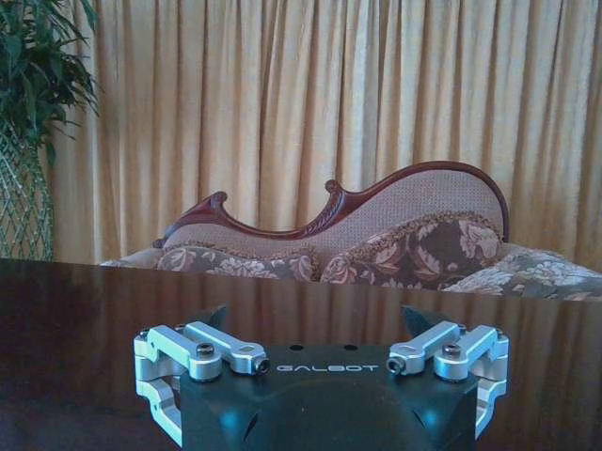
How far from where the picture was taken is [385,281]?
4.773 ft

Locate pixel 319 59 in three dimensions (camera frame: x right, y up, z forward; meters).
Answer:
(0.136, 1.016, 2.214)

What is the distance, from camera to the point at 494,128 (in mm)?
2148

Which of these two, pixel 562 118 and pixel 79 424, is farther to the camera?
pixel 562 118

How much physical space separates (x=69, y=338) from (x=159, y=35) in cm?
241.6

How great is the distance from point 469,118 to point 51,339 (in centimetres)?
232.4

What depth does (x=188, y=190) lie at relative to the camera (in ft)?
7.893

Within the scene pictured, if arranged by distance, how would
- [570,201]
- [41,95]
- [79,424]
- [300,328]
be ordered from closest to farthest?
[79,424] → [300,328] → [41,95] → [570,201]

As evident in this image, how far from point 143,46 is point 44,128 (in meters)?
0.851

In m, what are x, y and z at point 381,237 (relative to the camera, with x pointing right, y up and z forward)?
(0.351, -0.040, 1.529)

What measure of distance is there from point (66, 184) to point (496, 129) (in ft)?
9.140

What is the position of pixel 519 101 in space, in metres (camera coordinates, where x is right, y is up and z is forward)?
(1.284, 0.731, 2.103)

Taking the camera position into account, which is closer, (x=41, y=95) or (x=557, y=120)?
(x=41, y=95)

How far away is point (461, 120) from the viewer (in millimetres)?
2176

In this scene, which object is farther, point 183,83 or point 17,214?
point 183,83

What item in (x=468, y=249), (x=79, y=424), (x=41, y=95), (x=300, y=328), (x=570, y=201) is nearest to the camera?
(x=79, y=424)

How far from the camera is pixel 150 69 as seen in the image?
2.333m

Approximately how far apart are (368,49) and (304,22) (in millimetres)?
422

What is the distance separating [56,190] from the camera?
2498mm

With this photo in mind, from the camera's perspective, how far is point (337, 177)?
2.253 meters

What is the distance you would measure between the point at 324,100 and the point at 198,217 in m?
1.053

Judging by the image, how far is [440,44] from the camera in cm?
213.8

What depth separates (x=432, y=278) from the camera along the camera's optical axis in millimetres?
1430
